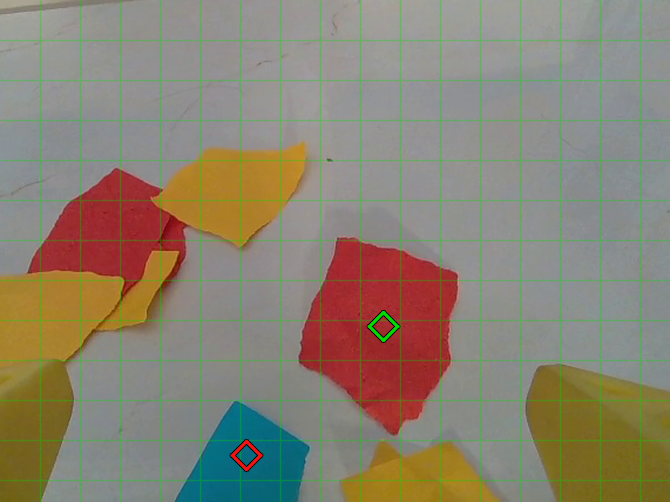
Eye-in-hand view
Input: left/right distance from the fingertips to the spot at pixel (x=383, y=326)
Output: 33 mm to the right
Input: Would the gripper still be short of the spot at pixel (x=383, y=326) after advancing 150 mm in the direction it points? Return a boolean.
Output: false
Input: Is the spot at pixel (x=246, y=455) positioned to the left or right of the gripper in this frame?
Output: left
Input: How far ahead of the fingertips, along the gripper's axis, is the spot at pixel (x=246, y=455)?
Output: roughly 31 mm
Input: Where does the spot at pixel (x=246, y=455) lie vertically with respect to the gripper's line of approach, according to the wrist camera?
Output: 65 mm down
